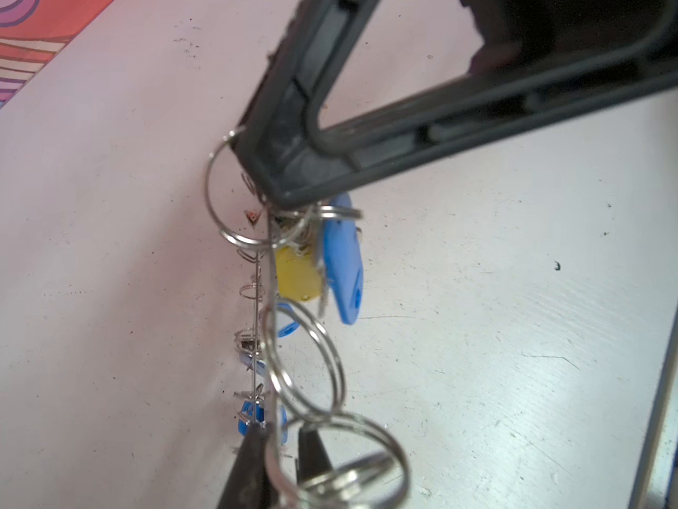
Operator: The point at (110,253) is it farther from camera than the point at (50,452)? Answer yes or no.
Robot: yes
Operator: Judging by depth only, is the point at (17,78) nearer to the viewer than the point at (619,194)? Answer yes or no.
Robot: no
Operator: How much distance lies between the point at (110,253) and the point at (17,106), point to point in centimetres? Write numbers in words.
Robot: twenty-eight centimetres
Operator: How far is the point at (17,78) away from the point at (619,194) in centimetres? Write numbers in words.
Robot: seventy centimetres
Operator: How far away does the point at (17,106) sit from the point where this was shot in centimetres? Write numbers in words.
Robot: thirty-nine centimetres
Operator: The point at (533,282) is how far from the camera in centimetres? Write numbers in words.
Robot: thirty-one centimetres
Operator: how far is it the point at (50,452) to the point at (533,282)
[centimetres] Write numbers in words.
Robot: forty centimetres
